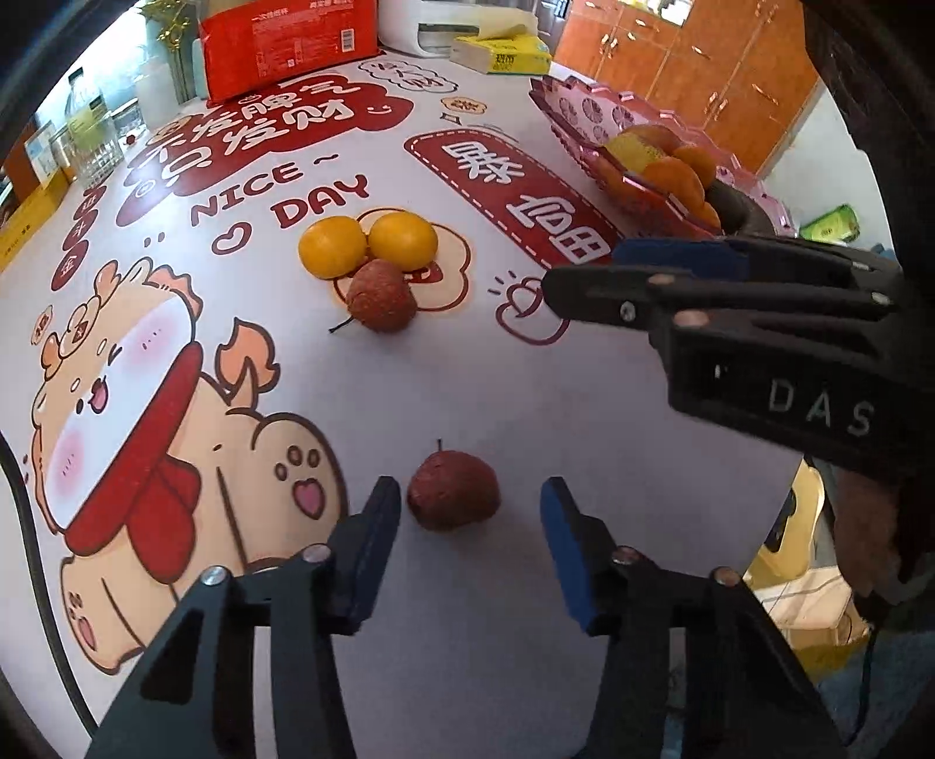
Prompt: For a two-finger grasp, how wide is the small dark red fruit, in centimeters?
Response: 3.1 centimeters

